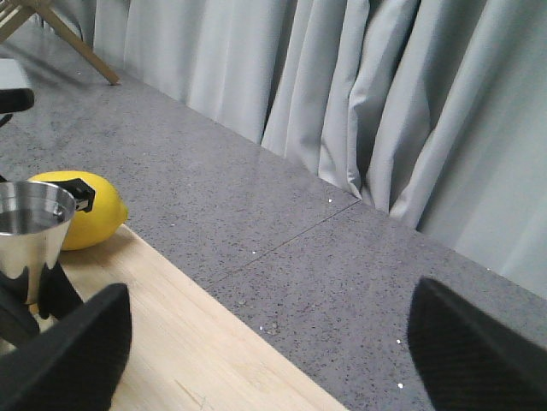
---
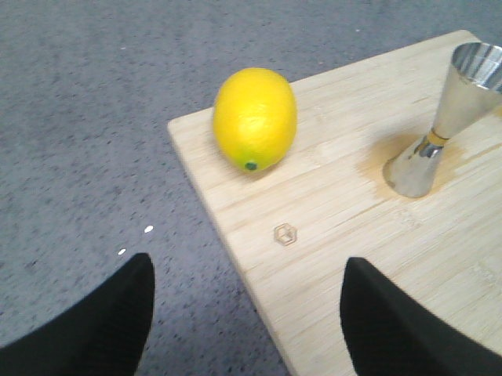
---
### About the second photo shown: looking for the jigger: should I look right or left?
Right

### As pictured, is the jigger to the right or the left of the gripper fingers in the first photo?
Left

